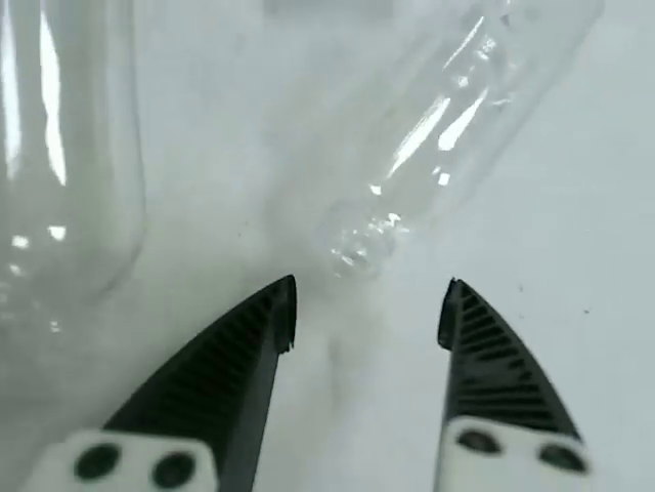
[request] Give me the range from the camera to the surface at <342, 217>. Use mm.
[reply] The surface at <342, 217> sits about 155 mm away.
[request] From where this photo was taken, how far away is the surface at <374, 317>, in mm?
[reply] The surface at <374, 317> sits about 156 mm away.
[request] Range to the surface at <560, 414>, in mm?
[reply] It's about 87 mm away.
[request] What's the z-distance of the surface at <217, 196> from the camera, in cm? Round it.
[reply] Maybe 14 cm.
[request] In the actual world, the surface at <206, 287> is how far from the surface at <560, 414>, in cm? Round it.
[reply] My estimate is 10 cm.
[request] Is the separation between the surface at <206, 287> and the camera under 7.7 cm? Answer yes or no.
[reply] no
